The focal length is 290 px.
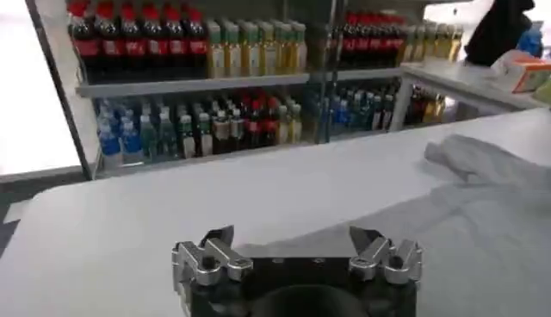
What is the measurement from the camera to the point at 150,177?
400 millimetres

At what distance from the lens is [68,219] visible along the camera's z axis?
1.051ft

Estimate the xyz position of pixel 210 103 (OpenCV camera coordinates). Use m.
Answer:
(-0.298, -0.263, 1.283)

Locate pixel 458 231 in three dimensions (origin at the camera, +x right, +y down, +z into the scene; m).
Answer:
(0.217, 0.082, 0.336)

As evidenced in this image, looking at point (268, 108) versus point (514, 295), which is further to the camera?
point (268, 108)

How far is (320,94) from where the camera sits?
1.247m

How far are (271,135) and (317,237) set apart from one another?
1046 millimetres

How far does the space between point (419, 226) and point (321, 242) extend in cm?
12.7

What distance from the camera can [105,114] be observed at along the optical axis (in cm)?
114.5

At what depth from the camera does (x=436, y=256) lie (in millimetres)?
301

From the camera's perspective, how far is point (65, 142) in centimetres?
156.0

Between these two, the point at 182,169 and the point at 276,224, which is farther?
the point at 182,169

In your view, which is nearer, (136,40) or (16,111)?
(136,40)

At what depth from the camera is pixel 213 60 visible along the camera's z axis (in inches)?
42.89

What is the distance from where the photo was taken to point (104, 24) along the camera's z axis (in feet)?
3.010

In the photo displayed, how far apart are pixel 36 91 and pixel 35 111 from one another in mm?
105

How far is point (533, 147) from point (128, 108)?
1.308 m
